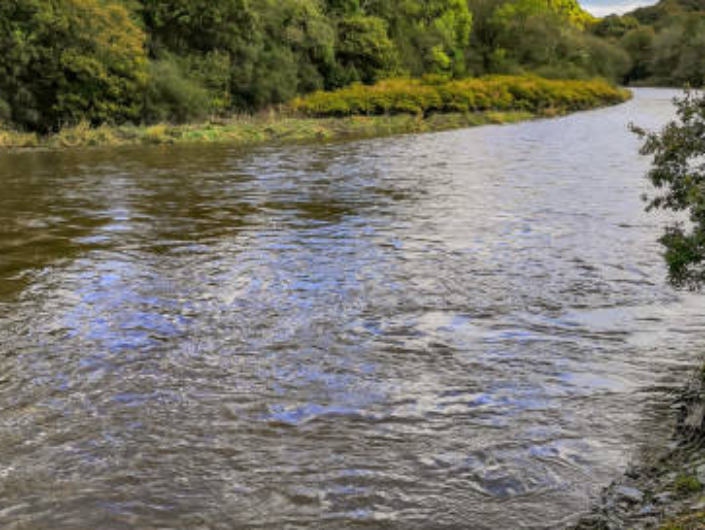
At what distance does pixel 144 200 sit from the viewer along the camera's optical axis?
1920 centimetres

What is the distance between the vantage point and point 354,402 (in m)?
7.23

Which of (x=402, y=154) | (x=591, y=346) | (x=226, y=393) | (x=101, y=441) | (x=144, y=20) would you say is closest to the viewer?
(x=101, y=441)

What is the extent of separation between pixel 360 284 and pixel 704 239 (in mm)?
4663

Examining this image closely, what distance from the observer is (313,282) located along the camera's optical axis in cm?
1162

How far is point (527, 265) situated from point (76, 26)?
2732cm

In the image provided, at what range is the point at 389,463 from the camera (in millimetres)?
6075

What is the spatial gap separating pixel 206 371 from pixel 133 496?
99.6 inches

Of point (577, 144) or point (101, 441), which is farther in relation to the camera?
point (577, 144)

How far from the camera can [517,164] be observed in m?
28.3

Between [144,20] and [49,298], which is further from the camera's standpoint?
[144,20]

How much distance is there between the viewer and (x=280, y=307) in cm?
1030

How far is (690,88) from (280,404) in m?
6.77

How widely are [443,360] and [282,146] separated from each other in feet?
89.8

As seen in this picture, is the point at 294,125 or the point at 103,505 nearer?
the point at 103,505

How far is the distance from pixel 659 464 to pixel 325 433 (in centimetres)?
258

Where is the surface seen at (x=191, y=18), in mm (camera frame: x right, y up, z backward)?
(-8584, 13104, -40855)

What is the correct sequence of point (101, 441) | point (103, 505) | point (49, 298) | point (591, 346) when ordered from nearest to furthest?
point (103, 505) < point (101, 441) < point (591, 346) < point (49, 298)

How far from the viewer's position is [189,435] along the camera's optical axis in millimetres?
6458

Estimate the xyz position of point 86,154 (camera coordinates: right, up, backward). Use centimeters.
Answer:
(-1029, 428, -2955)

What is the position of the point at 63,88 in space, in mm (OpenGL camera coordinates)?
(-12696, 7749, -33476)

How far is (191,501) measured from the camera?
543 cm

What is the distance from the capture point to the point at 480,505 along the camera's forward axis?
548cm
